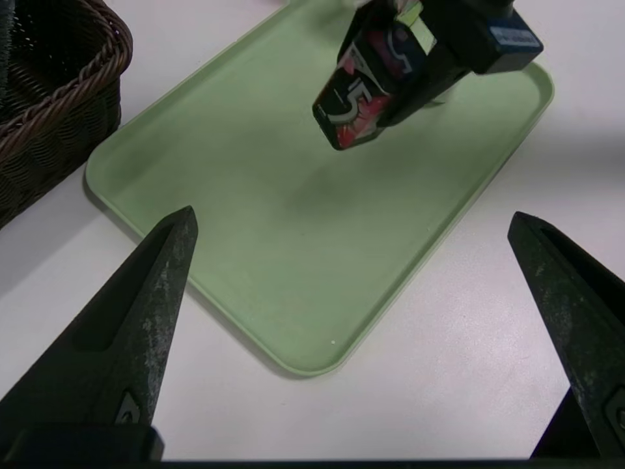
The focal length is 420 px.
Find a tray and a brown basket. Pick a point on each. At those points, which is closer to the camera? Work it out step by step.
Tray: at (267, 247), depth ≈ 33.8 cm
Brown basket: at (34, 131), depth ≈ 26.0 cm
Comparison: 26.0 < 33.8
Closer to the camera: brown basket
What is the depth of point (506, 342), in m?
0.321
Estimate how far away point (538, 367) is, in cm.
31.6
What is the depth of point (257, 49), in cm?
41.6
